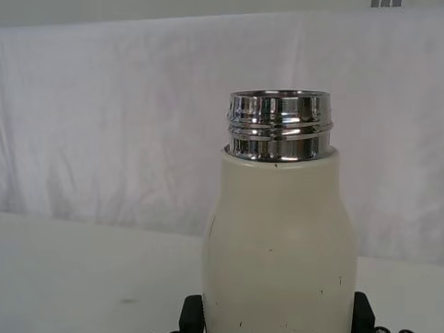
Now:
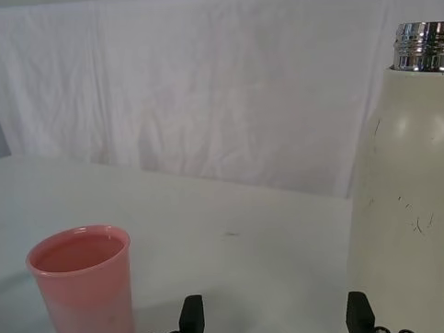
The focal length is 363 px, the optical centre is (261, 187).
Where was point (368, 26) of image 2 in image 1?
[282, 62]
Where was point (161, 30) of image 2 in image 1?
[65, 63]
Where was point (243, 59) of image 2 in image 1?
[155, 95]
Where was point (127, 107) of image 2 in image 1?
[32, 146]
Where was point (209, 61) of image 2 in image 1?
[119, 96]
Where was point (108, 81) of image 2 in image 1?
[10, 117]
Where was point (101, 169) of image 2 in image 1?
[0, 217]
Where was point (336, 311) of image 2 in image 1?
out of view
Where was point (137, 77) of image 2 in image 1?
[42, 114]
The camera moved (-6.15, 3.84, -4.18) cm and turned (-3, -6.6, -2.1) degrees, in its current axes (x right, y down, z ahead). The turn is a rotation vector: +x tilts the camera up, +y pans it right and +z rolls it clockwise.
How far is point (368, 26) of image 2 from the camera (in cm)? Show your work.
In image 1: (282, 62)
Lens distortion: small
Corrected for the turn = (282, 62) rotated by (3, 6.6, 2.1) degrees = (330, 40)
Shift in x = 330 − 368 = -38 px
Pixels from centre = 330 − 261 = 69 px
Depth = (focal length × move right − pixels from centre × move ahead) / shift = (363 × (-6.15) − 69 × (-4.18)) / (-38) = (-2232.45 − (-288.42)) / (-38) = -1944.03 / (-38) = 51.2 cm
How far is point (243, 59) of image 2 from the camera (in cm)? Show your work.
In image 1: (155, 95)
Lens distortion: small
Corrected for the turn = (155, 95) rotated by (3, 6.6, 2.1) degrees = (202, 74)
Shift in x = 202 − 243 = -41 px
Pixels from centre = 202 − 261 = -59 px
Depth = (focal length × move right − pixels from centre × move ahead) / shift = (363 × (-6.15) − (-59) × (-4.18)) / (-41) = (-2232.45 − 246.62) / (-41) = -2479.07 / (-41) = 60.5 cm
